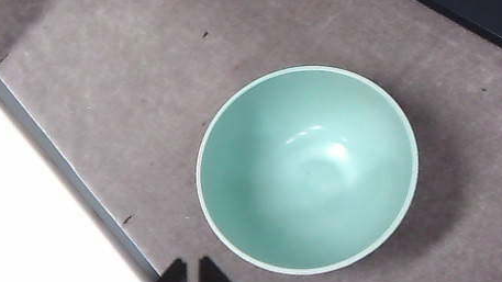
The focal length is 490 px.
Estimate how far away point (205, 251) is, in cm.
33.9
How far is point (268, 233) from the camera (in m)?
0.308
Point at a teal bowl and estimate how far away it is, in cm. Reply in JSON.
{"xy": [307, 167], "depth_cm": 32.7}
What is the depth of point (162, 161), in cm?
37.3
